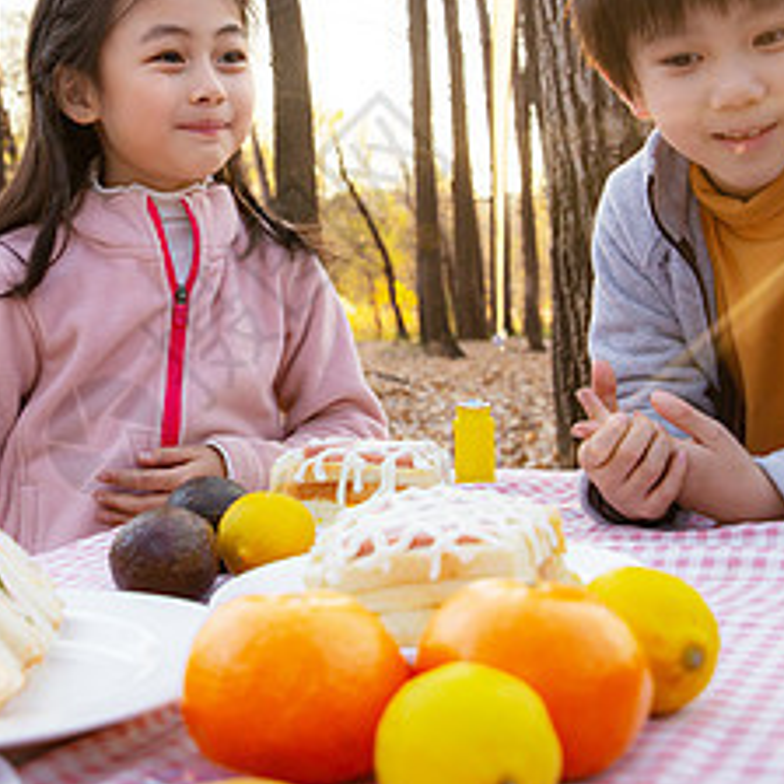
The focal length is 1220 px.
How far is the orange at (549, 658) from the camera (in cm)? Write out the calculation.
Edges: (447, 599), (634, 743)
Physical span ≈ 15.8 cm
Span in the image = √((634 - 447)² + (743 - 599)²) = 236 px
Distance from the camera = focal length · physical span / span in the image = 1220 · 15.8 / 236 = 81.7 cm
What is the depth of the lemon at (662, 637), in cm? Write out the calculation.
Edges: (620, 566), (689, 704)
Physical span ≈ 11.9 cm
Span in the image = √((689 - 620)² + (704 - 566)²) = 154 px
Distance from the camera = focal length · physical span / span in the image = 1220 · 11.9 / 154 = 94.3 cm
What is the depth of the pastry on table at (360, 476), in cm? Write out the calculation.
Edges: (280, 493), (432, 442)
Physical span ≈ 22.2 cm
Span in the image = √((432 - 280)² + (493 - 442)²) = 160 px
Distance from the camera = focal length · physical span / span in the image = 1220 · 22.2 / 160 = 169.3 cm
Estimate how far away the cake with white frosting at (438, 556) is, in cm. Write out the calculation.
Edges: (327, 591), (532, 500)
Physical span ≈ 20.1 cm
Span in the image = √((532 - 327)² + (591 - 500)²) = 224 px
Distance from the camera = focal length · physical span / span in the image = 1220 · 20.1 / 224 = 109.5 cm
